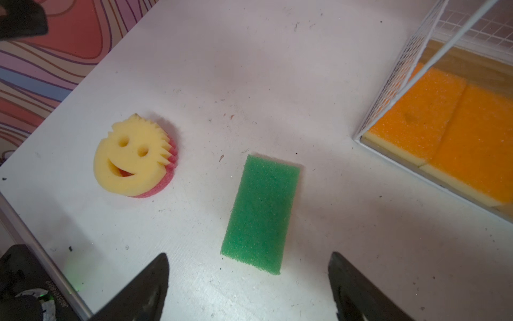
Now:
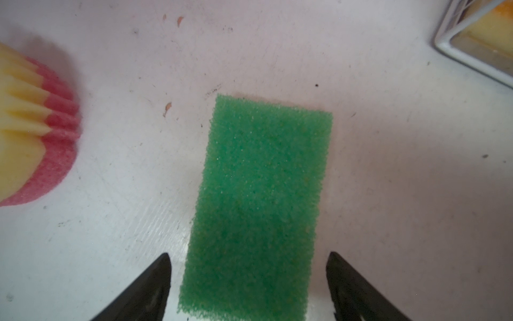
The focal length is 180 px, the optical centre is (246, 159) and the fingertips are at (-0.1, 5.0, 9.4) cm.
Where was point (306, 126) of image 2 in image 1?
[287, 172]
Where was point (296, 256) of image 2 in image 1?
[279, 233]
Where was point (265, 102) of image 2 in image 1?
[270, 159]
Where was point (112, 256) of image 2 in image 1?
[184, 230]
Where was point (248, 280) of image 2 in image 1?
[255, 242]
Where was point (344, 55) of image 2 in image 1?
[310, 140]
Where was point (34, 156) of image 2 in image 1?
[162, 174]
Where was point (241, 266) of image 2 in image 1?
[252, 234]
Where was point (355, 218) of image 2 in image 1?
[312, 220]
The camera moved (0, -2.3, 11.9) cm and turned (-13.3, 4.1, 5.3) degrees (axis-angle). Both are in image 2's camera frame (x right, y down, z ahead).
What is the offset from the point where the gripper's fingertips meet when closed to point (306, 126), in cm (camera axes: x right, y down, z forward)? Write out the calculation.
Match in image 1: (287, 172)
Lens distortion: small
Corrected for the turn = (287, 172) rotated by (13.3, -4.1, -5.3) degrees = (273, 127)
Disparity in x = 273 - 306 = -33 px
Pixels from centre = 273 - 246 = 27 px
Depth = (focal length * move right - pixels from centre * move ahead) / disparity = (180 * 0 - 27 * 11.9) / (-33) = (0 - 321.3) / (-33) = -321.3 / (-33) = 9.7 cm
Right of the camera = (x - centre x) * depth / focal length = (306 - 246) * 9.7 / 180 = 3.2 cm
Down from the camera = (y - centre y) * depth / focal length = (126 - 159) * 9.7 / 180 = -1.8 cm
Offset = (right, down, depth) - fingertips = (3.2, -1.8, 9.7) - (-0.1, 5.0, 9.4) = (3.3, -6.8, 0.3) cm
Between the fingers? no
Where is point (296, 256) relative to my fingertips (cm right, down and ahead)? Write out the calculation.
Match in image 1: (279, 233)
Lens distortion: small
Corrected for the turn = (279, 233) rotated by (13.3, -4.1, -5.3) degrees = (269, 185)
Disparity in y = 185 - 256 = -71 px
Pixels from centre = 185 - 159 = 26 px
Depth = (focal length * move down - pixels from centre * move ahead) / disparity = (180 * (-2.3) - 26 * 11.9) / (-71) = (-414 - 309.4) / (-71) = -723.4 / (-71) = 10.2 cm
Right of the camera ≈ 2.9 cm
Down from the camera ≈ 5.1 cm
Offset = (right, down, depth) - fingertips = (2.9, 5.1, 10.2) - (-0.1, 5.0, 9.4) = (3.0, 0.1, 0.8) cm
Between the fingers? maybe
